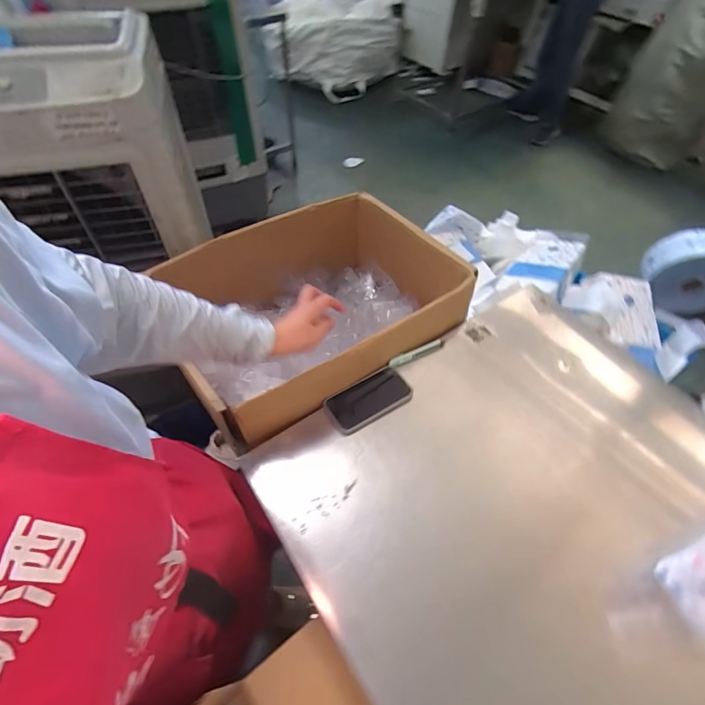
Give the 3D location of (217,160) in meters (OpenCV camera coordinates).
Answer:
(-0.566, -0.802, 1.655)

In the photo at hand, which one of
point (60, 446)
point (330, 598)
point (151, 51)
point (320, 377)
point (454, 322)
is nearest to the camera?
point (60, 446)

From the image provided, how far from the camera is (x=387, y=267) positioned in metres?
0.991

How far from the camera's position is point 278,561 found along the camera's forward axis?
1.231 m

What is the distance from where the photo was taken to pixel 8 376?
197 mm

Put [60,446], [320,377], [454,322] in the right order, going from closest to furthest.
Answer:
[60,446], [320,377], [454,322]

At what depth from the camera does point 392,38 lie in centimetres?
224.4

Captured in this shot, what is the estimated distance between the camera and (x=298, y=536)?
1.817ft

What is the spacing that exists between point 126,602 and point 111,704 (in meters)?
0.059

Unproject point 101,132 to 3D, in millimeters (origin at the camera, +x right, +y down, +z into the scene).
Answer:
(-429, -376, 677)

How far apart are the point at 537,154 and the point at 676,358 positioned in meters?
1.834

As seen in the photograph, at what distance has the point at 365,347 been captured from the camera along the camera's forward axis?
26.15 inches

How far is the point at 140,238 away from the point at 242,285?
24.9 cm

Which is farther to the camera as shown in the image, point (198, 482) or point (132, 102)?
point (132, 102)

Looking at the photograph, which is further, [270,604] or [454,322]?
[270,604]

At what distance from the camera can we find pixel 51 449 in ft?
0.697

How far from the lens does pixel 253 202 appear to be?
1890mm

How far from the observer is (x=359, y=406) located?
0.662 m

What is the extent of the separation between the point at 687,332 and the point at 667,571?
2.914 feet

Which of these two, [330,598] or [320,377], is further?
[320,377]

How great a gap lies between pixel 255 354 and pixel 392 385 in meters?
0.268

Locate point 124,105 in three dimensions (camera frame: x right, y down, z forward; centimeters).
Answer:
(-37.1, -40.3, 64.5)

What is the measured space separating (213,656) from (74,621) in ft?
1.126
